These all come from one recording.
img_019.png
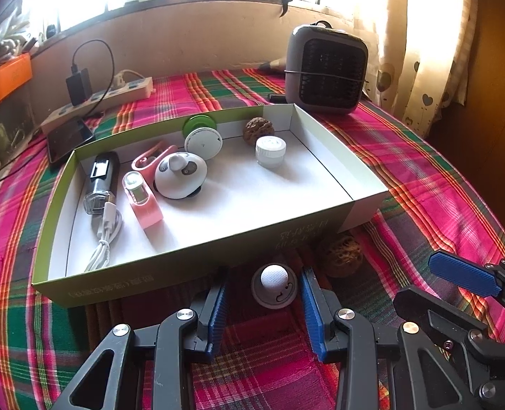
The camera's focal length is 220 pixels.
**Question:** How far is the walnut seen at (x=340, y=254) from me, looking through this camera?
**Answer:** 0.115 metres

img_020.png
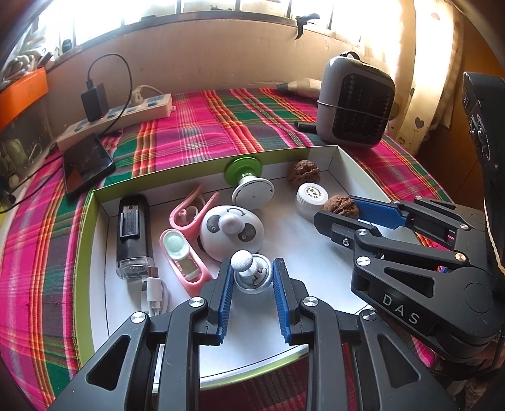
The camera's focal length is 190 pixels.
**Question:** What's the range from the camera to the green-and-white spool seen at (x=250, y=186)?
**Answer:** 0.140 metres

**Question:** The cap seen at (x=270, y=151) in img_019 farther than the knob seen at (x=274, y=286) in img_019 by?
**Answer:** 0.087 metres

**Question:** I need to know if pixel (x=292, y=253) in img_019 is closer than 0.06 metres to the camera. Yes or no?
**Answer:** no

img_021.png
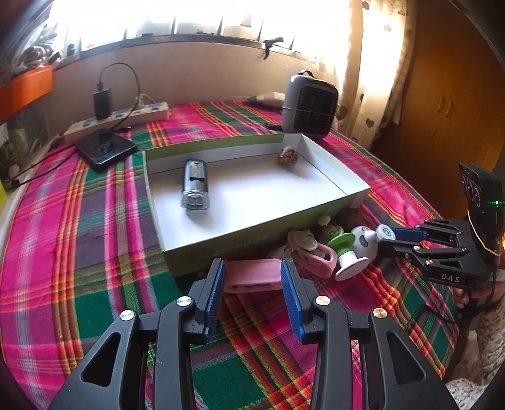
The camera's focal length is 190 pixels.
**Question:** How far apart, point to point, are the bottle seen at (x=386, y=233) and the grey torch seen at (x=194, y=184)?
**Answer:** 0.212 metres

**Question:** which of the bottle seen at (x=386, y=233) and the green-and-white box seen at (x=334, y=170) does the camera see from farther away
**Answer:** the green-and-white box

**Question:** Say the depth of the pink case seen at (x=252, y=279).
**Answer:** 0.122 metres

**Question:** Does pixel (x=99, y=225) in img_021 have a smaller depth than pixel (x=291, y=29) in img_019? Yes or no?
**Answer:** yes

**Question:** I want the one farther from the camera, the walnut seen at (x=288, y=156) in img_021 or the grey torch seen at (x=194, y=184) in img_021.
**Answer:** the walnut

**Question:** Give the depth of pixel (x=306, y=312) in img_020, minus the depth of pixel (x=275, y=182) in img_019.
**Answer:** -0.110 metres

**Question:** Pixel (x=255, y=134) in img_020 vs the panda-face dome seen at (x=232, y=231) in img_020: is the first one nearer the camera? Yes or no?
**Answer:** no

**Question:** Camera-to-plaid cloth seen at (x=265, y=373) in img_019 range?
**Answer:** 0.088 metres

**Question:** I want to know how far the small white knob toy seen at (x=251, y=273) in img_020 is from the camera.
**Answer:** 0.105 metres

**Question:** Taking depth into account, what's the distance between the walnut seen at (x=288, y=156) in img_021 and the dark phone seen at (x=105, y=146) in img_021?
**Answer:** 0.286 metres

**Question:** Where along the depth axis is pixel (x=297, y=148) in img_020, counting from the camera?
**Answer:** 0.170 metres

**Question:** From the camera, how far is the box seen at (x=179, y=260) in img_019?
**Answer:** 0.100 metres

